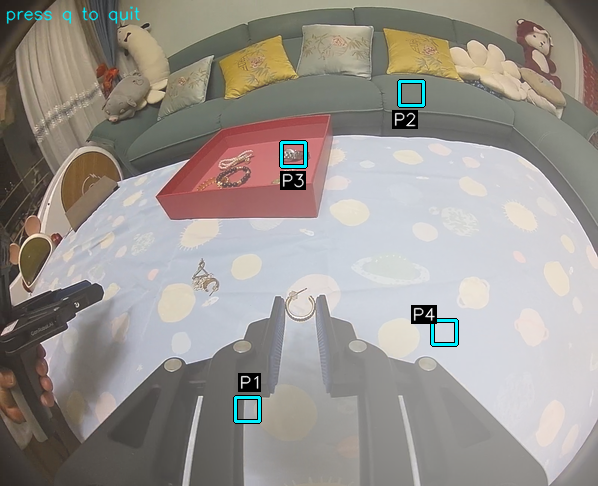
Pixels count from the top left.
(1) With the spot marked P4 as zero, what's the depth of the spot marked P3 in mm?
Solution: Roughly 214 mm.
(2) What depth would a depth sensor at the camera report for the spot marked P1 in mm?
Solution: About 140 mm from the camera.
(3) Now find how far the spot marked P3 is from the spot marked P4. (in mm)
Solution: About 333 mm apart.
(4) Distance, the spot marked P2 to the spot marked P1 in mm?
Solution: It's about 1048 mm.
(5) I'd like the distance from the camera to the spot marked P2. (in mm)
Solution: Around 705 mm.
